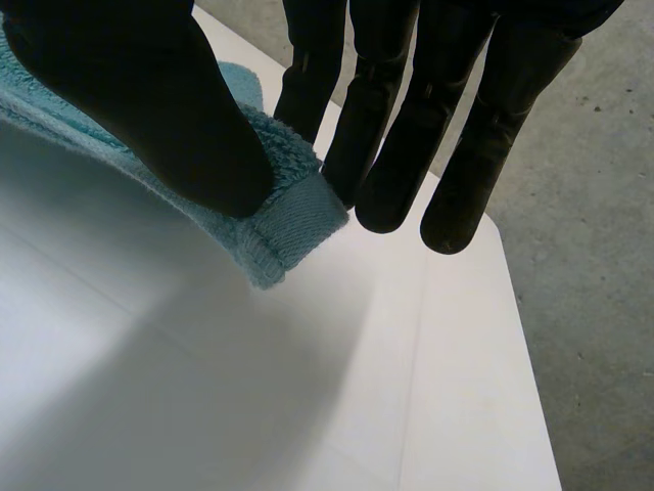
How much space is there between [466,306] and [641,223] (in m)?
0.43

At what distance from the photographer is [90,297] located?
0.604ft

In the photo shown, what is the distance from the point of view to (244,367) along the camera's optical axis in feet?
0.66

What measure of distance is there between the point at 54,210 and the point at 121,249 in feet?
0.13

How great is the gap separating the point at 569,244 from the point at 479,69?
12.59 inches

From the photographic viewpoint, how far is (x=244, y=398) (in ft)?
0.62

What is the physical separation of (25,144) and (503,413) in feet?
1.18

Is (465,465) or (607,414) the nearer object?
(465,465)

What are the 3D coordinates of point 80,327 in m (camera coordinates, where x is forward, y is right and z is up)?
(0.172, -0.105, -0.037)

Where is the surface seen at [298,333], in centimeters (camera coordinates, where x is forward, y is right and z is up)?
(23.9, -1.5, -5.4)

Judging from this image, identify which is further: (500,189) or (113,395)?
(500,189)

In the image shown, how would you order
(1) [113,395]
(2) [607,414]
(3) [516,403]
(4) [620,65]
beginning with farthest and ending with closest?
(2) [607,414] > (4) [620,65] > (3) [516,403] > (1) [113,395]

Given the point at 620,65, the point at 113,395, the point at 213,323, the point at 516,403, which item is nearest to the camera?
the point at 113,395

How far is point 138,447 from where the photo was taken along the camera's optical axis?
0.501 ft

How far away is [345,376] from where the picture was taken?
0.771 ft

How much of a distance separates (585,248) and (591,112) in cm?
21.7

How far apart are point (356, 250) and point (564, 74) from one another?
17.50 inches

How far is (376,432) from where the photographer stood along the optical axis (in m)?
0.22

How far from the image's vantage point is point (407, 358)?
0.28 meters

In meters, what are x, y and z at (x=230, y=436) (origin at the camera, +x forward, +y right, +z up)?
(0.175, -0.041, -0.085)

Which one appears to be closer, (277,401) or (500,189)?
(277,401)

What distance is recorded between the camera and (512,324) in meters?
0.40

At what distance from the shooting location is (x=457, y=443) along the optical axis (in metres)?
0.25
